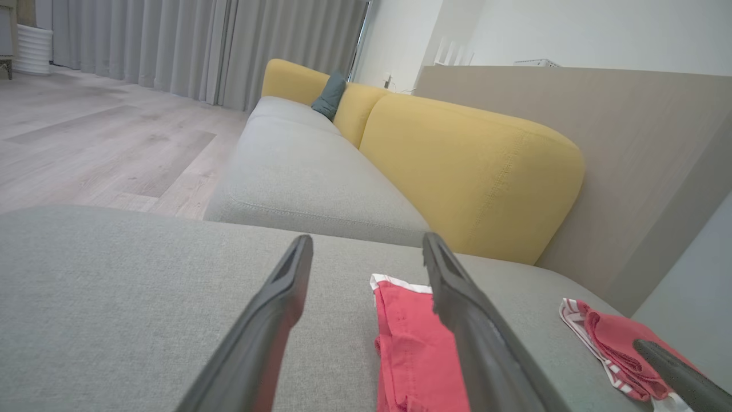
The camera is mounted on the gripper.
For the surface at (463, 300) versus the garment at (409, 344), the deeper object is the garment at (409, 344).
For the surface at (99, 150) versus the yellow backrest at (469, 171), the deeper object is the surface at (99, 150).
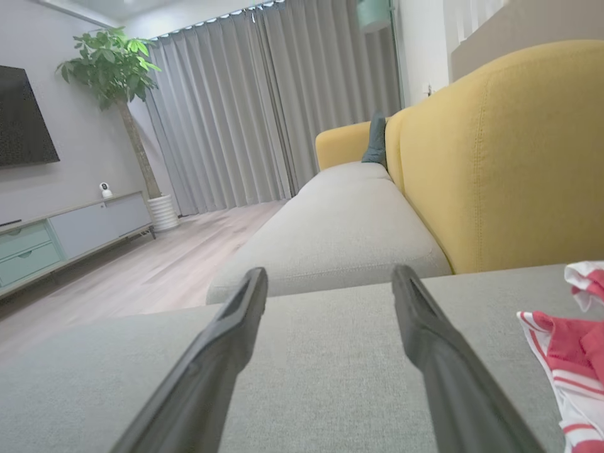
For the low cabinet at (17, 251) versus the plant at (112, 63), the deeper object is the plant.
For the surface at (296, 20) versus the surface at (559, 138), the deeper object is the surface at (296, 20).
